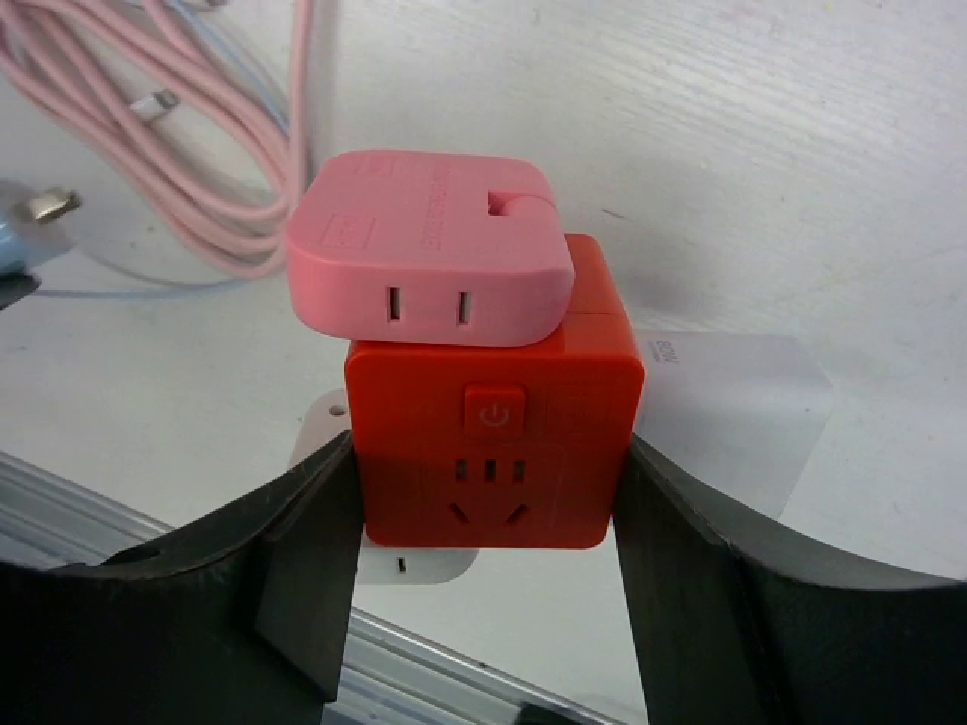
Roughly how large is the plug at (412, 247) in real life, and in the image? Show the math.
Physical span ≈ 5.1 cm
Edge pixels: (287, 241), (569, 255)
Span in pixels = √((569 − 287)² + (255 − 241)²) = 282 px
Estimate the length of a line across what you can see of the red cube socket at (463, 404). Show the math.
Physical span ≈ 5.9 cm
Edge pixels: (352, 418), (643, 384)
Span in pixels = √((643 − 352)² + (418 − 384)²) = 293 px
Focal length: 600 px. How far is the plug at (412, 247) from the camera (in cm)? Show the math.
Distance from the camera = focal length × physical span / span in pixels = 600 × 5.1 / 282 = 10.9 cm
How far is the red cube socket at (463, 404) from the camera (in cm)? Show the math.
Distance from the camera = focal length × physical span / span in pixels = 600 × 5.9 / 293 = 12.1 cm
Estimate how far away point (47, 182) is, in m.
0.301
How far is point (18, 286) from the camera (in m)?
0.208
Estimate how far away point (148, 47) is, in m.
0.262
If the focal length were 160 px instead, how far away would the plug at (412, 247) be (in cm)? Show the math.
Distance from the camera = focal length × physical span / span in pixels = 160 × 5.1 / 282 = 2.9 cm
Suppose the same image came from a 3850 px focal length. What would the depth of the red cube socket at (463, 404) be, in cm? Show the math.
Distance from the camera = focal length × physical span / span in pixels = 3850 × 5.9 / 293 = 77.5 cm
